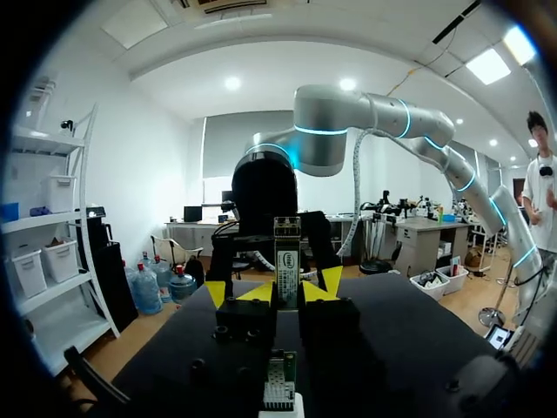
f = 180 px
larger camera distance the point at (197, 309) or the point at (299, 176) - the point at (299, 176)
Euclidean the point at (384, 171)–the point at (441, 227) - 150 cm
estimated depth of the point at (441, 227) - 147 cm
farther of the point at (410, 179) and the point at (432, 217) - the point at (410, 179)
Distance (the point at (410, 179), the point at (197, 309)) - 338 cm
